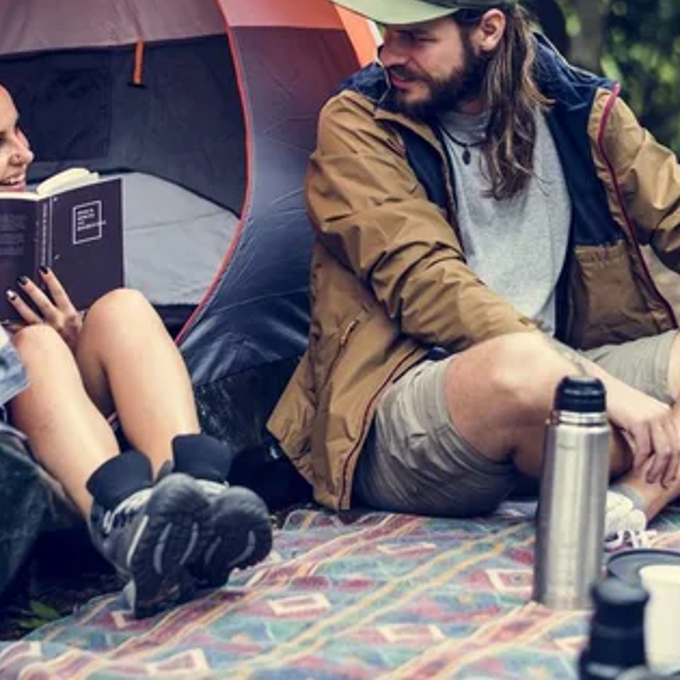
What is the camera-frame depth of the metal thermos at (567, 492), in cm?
238.9
